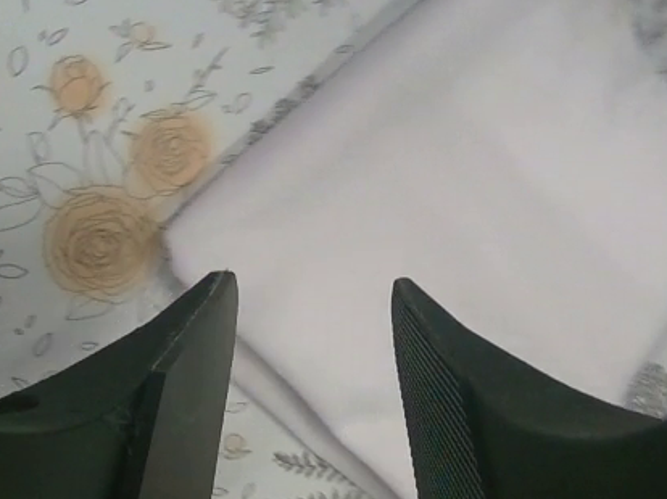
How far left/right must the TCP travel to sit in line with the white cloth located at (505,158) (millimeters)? right: 82 millimeters
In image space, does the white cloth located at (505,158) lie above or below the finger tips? above
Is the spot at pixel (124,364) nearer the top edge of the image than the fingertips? no
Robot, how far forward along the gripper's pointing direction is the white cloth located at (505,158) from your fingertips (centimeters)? 10.9 centimeters
